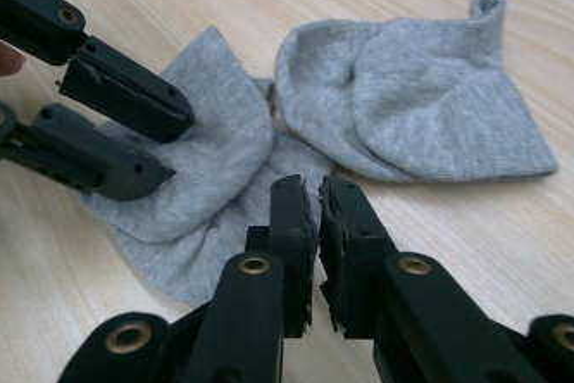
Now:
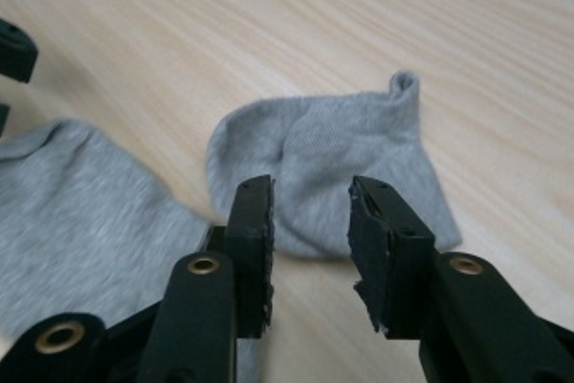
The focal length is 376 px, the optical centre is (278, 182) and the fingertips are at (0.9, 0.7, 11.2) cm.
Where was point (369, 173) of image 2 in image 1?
[449, 97]
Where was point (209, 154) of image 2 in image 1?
[280, 61]
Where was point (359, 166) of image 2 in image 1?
[438, 88]
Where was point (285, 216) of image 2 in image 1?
[359, 134]
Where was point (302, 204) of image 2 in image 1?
[376, 125]
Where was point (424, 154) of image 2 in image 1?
[509, 81]
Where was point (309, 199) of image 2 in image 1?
[382, 121]
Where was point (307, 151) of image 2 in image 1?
[383, 67]
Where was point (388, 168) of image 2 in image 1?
[472, 90]
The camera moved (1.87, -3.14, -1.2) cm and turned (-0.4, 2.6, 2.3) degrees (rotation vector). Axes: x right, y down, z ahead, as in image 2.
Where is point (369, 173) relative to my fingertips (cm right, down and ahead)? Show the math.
Match in image 1: (449, 97)
Lens distortion: small
With the camera's turn undone = (449, 97) rotated by (0.4, -2.6, -2.3) degrees = (426, 90)
Disparity in y = 90 - 173 = -83 px
Pixels from centre = 90 - 182 = -92 px
Depth = (focal length * move down - pixels from centre * move ahead) / disparity = (376 * (-3.14) - (-92) * (-1.2)) / (-83) = (-1180.64 - 110.4) / (-83) = -1291.04 / (-83) = 15.6 cm
Right of the camera = (x - centre x) * depth / focal length = (369 - 278) * 15.6 / 376 = 3.8 cm
Down from the camera = (y - centre y) * depth / focal length = (173 - 182) * 15.6 / 376 = -0.4 cm
Offset = (right, down, depth) - fingertips = (3.8, -0.4, 15.6) - (0.9, 0.7, 11.2) = (2.9, -1.1, 4.4) cm
Between the fingers? no
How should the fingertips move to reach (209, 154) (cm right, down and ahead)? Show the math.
Match in image 1: (280, 61)
Lens distortion: small
With the camera's turn undone = (280, 61) rotated by (0.4, -2.6, -2.3) degrees = (258, 58)
Disparity in y = 58 - 154 = -96 px
Pixels from centre = 58 - 182 = -124 px
Depth = (focal length * move down - pixels from centre * move ahead) / disparity = (376 * (-3.14) - (-124) * (-1.2)) / (-96) = (-1180.64 - 148.8) / (-96) = -1329.44 / (-96) = 13.8 cm
Right of the camera = (x - centre x) * depth / focal length = (209 - 278) * 13.8 / 376 = -2.5 cm
Down from the camera = (y - centre y) * depth / focal length = (154 - 182) * 13.8 / 376 = -1.0 cm
Offset = (right, down, depth) - fingertips = (-2.5, -1.0, 13.8) - (0.9, 0.7, 11.2) = (-3.4, -1.7, 2.6) cm
Between the fingers? no
